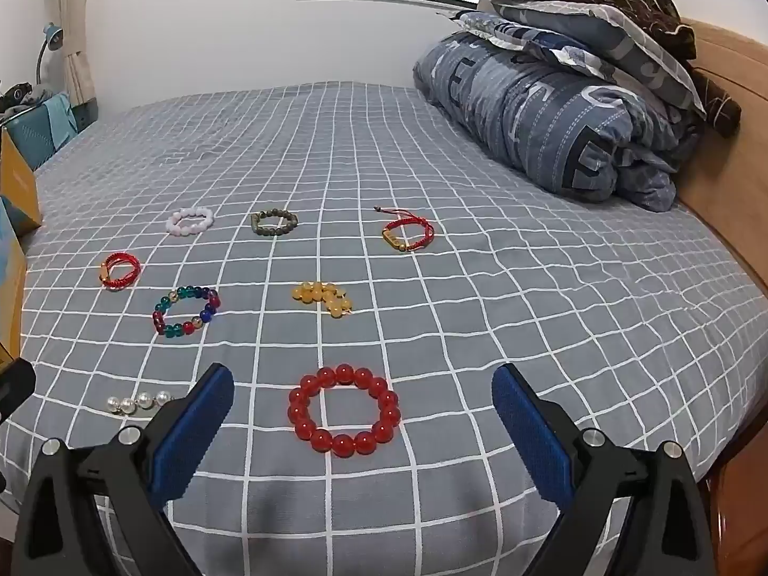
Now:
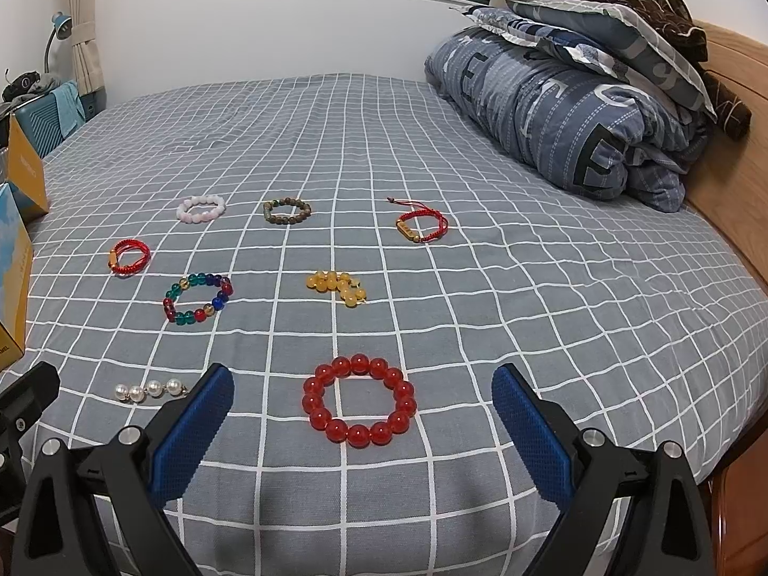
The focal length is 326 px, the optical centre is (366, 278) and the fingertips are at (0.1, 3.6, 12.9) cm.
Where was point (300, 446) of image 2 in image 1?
[286, 455]
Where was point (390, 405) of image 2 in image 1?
[375, 415]
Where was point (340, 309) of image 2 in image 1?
[325, 319]
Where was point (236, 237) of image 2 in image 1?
[224, 249]
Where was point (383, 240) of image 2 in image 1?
[368, 250]
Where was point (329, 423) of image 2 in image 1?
[314, 433]
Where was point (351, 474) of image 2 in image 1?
[336, 483]
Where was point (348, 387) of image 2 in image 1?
[333, 397]
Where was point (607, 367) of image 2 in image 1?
[596, 371]
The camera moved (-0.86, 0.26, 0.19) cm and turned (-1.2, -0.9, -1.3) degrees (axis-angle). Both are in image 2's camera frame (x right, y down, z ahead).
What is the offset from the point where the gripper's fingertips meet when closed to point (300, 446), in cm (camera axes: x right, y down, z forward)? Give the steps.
In image 1: (286, 455)
Lens distortion: too large to triangulate
Estimated depth ≈ 17.4 cm
Right of the camera ≈ -4.0 cm
Down from the camera ≈ 10.0 cm
Offset = (right, down, depth) - fingertips = (-4.0, 10.0, 17.4) - (0.1, 3.6, 12.9) = (-4.1, 6.4, 4.5) cm
Would closing now pinch that exact spot? no
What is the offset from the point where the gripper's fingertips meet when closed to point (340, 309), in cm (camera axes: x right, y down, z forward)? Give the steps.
In image 1: (325, 319)
Lens distortion: too large to triangulate
Estimated depth ≈ 27.0 cm
Right of the camera = (x - centre x) × depth / focal length = (340 - 366) × 27.0 / 326 = -2.2 cm
Down from the camera = (y - centre y) × depth / focal length = (309 - 278) × 27.0 / 326 = 2.6 cm
Offset = (right, down, depth) - fingertips = (-2.2, 2.6, 27.0) - (0.1, 3.6, 12.9) = (-2.3, -1.0, 14.1) cm
Would closing now pinch that exact spot? no
